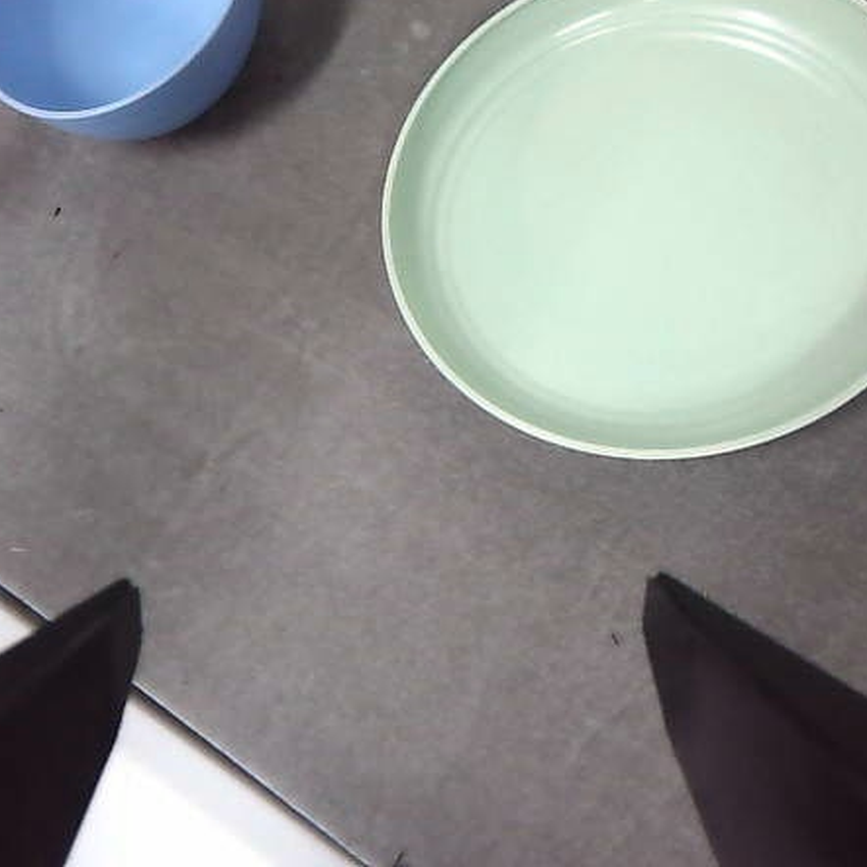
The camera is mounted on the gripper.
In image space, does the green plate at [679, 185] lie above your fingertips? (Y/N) Y.
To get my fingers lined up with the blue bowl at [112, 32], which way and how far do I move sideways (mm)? From here, 137 millimeters left.
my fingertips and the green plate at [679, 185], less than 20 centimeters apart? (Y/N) N.
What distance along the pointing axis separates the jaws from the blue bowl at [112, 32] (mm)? Approx. 366 millimeters.
